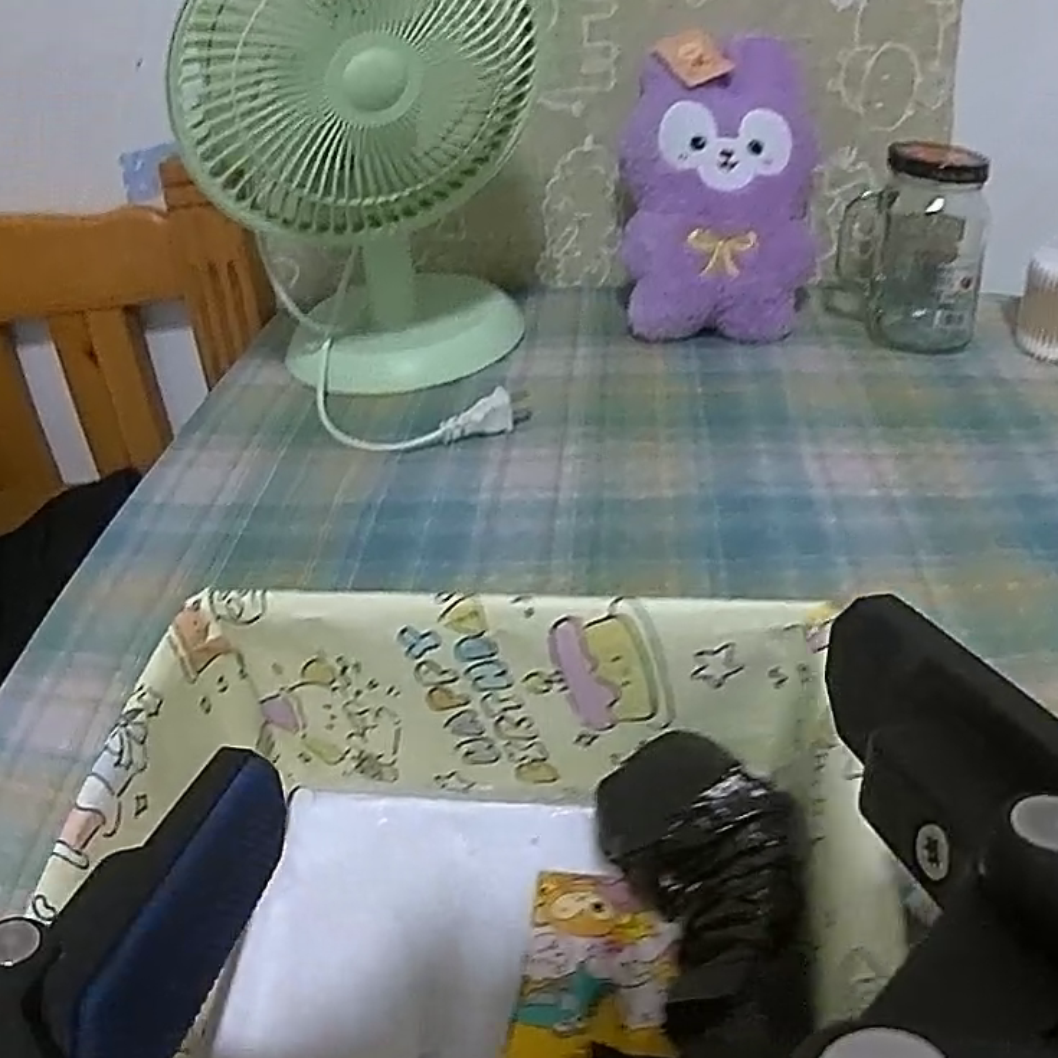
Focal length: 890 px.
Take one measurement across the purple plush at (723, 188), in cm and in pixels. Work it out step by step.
Real span ≈ 12.8 cm
Endpoints: (628, 188), (811, 188)
Apparent span = 811 − 628 = 183 px
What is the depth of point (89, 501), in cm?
78.6
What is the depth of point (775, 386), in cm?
56.6
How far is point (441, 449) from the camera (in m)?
0.51
